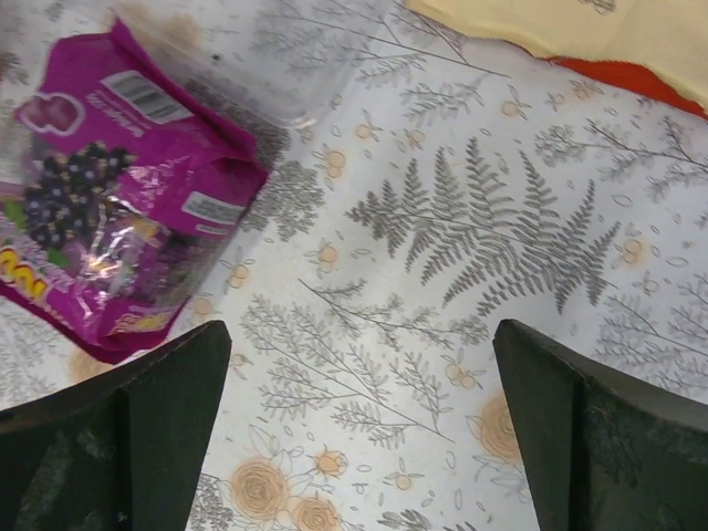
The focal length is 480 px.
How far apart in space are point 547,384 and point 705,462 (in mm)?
51

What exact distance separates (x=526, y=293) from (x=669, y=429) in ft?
0.730

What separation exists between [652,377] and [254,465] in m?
0.251

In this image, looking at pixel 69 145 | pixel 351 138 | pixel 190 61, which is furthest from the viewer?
pixel 190 61

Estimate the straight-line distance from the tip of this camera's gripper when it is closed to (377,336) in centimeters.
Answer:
15.2

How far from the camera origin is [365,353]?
301 mm

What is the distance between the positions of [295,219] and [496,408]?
0.559 ft

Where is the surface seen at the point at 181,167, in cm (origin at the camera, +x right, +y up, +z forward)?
(-8.9, 5.0, 24.8)

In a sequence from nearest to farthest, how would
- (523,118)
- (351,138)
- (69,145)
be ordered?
(69,145) → (523,118) → (351,138)

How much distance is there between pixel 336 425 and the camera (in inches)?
12.02

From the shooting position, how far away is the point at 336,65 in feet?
0.993

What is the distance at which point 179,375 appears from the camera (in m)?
0.111

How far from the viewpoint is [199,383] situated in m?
0.124

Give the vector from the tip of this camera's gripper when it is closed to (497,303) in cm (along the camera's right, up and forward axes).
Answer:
(8.3, -0.3, 13.4)

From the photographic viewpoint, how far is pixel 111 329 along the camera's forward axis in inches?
10.47

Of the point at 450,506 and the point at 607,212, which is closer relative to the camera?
the point at 607,212

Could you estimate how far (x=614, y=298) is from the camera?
0.883 ft

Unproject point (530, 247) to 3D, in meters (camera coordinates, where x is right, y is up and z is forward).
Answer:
(0.104, 0.011, 0.279)

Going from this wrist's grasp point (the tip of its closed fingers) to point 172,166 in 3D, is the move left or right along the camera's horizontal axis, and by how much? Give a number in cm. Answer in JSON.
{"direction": "left", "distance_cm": 9.6}

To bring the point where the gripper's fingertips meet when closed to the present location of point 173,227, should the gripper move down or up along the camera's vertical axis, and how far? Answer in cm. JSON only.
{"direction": "up", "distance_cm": 4.1}

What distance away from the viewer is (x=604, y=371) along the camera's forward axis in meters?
0.097

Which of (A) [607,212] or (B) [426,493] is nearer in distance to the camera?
(A) [607,212]

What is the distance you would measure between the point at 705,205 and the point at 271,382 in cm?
27.7

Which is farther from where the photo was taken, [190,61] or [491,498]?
[190,61]

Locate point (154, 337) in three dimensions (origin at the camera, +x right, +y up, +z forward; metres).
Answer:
(-0.130, -0.047, 0.313)

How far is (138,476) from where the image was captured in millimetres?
91

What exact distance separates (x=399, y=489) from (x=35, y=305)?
9.66 inches
